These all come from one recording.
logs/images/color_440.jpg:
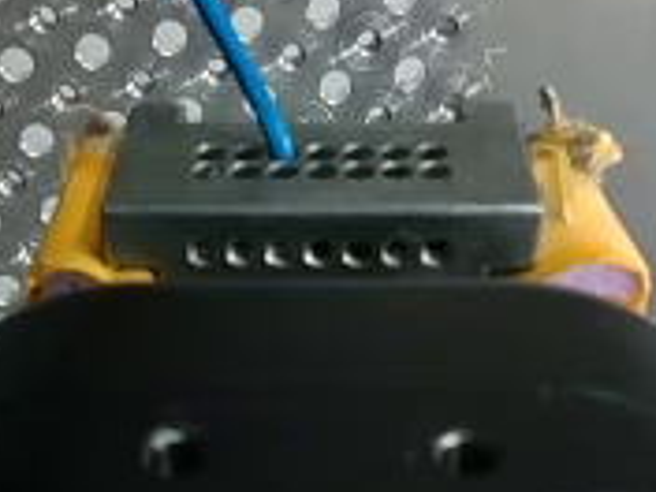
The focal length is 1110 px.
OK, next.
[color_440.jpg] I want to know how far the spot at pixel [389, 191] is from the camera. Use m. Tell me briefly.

Close to 0.123 m.

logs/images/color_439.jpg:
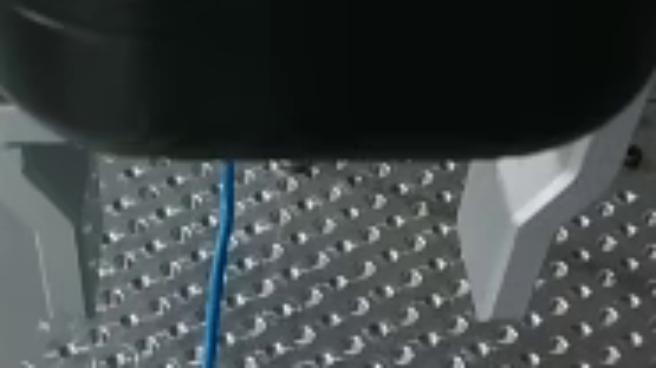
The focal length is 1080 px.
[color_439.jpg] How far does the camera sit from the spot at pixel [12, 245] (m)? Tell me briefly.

Close to 0.448 m.

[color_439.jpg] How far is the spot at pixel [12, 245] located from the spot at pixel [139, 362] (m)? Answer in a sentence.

They're about 0.082 m apart.

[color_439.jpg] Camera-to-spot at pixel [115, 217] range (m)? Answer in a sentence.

I'd estimate 0.465 m.

